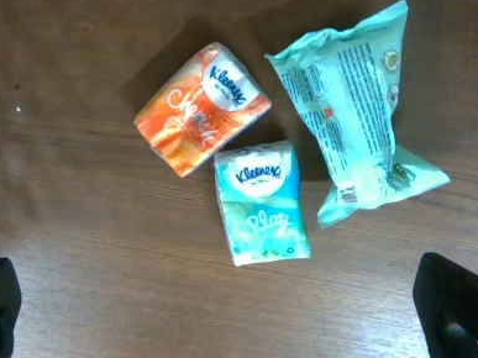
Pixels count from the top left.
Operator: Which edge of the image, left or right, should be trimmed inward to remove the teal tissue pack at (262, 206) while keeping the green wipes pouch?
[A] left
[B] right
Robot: [A] left
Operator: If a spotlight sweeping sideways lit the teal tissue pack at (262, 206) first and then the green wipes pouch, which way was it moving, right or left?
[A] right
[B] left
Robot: [A] right
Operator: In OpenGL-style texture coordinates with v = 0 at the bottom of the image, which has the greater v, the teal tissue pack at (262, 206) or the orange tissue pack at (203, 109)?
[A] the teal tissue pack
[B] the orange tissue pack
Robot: [B] the orange tissue pack
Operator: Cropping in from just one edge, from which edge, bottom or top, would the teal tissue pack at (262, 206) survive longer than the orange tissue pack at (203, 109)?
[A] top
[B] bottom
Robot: [A] top
